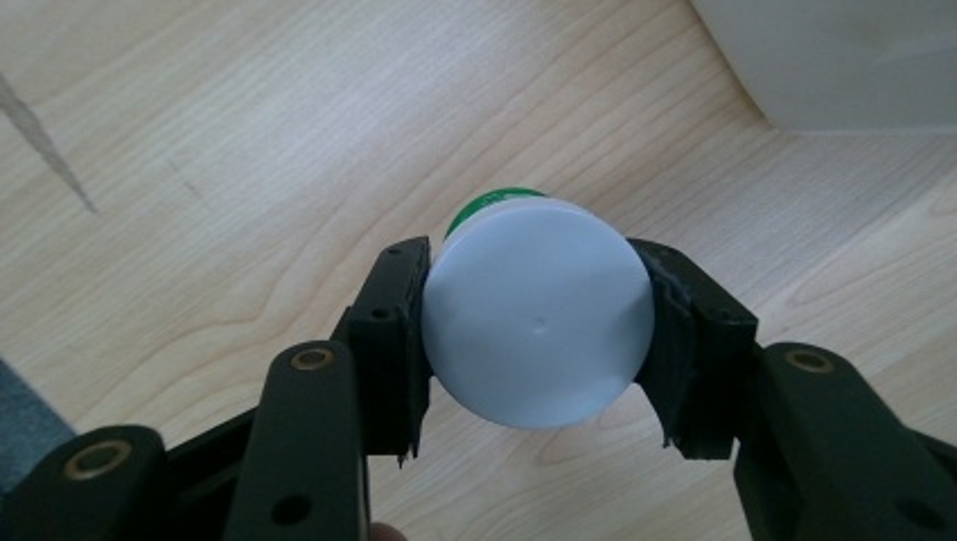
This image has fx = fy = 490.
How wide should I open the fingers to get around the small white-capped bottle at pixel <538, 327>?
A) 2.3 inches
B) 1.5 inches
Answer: B
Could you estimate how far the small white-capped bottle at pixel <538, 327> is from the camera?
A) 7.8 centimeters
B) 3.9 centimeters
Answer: A
